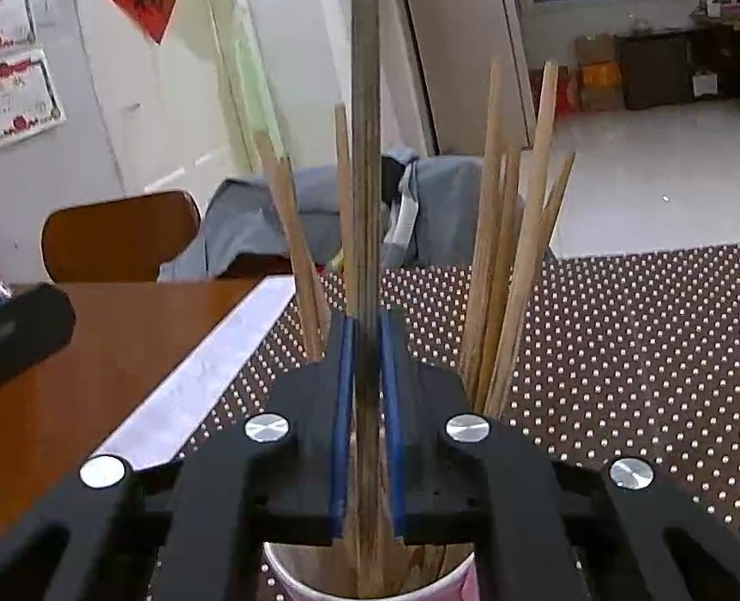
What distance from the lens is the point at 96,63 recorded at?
4.337 ft

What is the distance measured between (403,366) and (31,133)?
136.3 centimetres

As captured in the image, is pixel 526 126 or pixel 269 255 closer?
pixel 269 255

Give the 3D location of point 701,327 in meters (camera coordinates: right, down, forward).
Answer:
(0.283, 0.035, 0.397)

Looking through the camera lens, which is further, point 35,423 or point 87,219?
point 87,219

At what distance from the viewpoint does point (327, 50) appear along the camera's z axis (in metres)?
2.139

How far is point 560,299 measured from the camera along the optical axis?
1.617 ft

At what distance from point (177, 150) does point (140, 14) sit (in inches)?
20.23

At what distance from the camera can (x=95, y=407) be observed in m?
0.480

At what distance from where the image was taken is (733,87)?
3.197m

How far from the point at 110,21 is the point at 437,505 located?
69.44 inches

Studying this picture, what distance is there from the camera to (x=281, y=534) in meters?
0.076

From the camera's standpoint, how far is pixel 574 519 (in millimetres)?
74

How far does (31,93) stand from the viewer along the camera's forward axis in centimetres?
108.0

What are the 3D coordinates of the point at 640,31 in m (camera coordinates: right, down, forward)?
(2.146, -1.997, 3.395)

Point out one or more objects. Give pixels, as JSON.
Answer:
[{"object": "single dark wooden chopstick", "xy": [365, 110]}]

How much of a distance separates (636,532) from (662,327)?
40.9cm

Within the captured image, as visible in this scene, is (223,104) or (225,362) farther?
(223,104)
